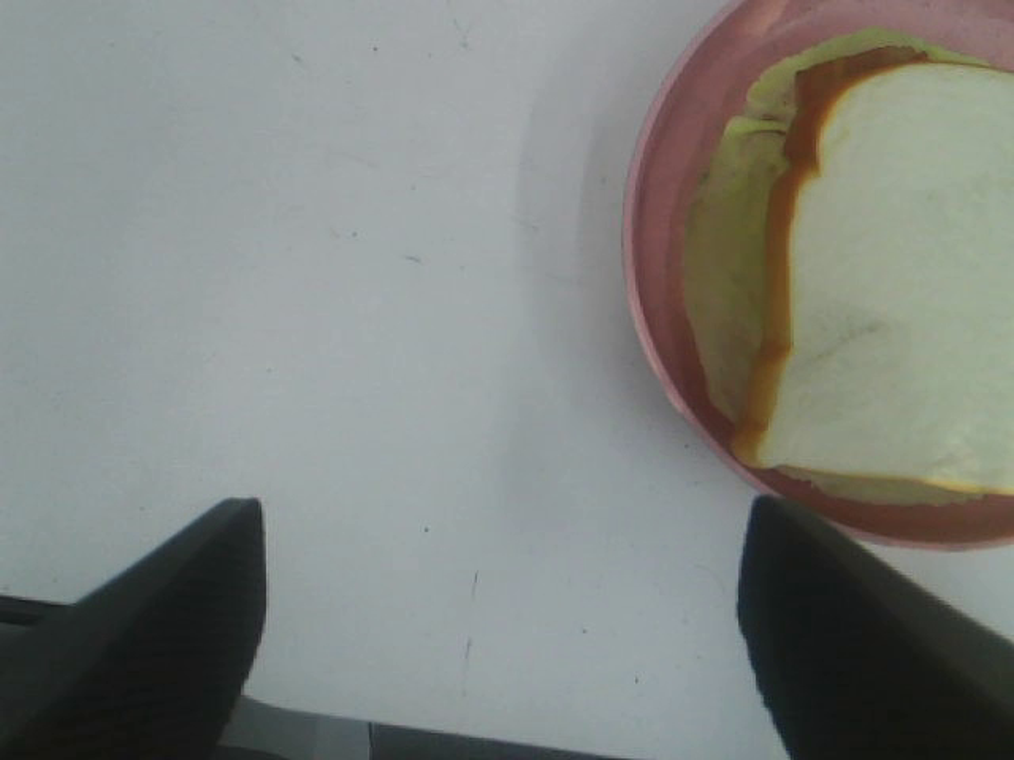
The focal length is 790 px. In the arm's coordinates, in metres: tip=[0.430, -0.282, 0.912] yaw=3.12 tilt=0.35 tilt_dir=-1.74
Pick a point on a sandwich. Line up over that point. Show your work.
Sandwich: at (872, 268)
Going straight down, the gripper lands at: (471, 426)
Offset right in the picture ≈ 0.121 m
Offset up in the picture ≈ 0.055 m
Picture right, in the arm's axes = (cos(yaw), sin(yaw)) = (cos(3.12), sin(3.12)) = (-1.000, 0.022)
Picture up, in the arm's axes = (-sin(yaw), cos(yaw)) = (-0.022, -1.000)
Move = offset right · picture right + offset up · picture up = 0.121 · (-1.000, 0.022) + 0.055 · (-0.022, -1.000) = (-0.122, -0.052) m
Goal = tip + move = (0.430, -0.282) + (-0.122, -0.052) = (0.308, -0.334) m
Length of the move = √((-0.122)² + (-0.052)²) = 0.133 m
Already lined up (within 0.02 m)? 0.133 ≥ 0.02, so no
